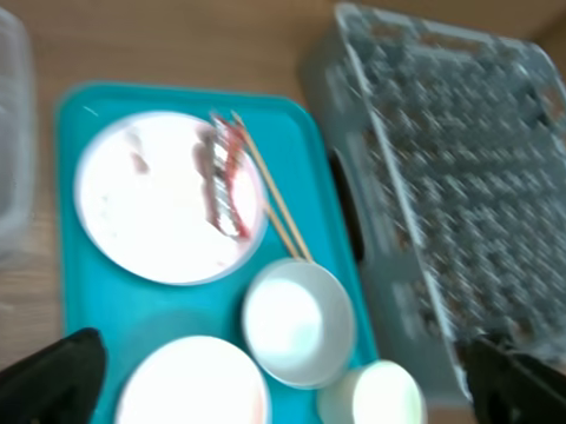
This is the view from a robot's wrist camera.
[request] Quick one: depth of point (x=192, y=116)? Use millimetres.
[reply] Approx. 453 mm.
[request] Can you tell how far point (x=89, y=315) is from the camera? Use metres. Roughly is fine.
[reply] Approx. 0.34 m.
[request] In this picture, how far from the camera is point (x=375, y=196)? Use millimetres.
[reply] Approx. 452 mm.
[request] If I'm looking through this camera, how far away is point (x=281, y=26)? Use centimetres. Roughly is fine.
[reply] Approx. 58 cm.
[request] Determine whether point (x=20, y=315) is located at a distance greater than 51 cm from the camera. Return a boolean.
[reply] False
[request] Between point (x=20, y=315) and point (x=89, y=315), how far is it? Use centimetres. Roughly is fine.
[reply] Approx. 5 cm.
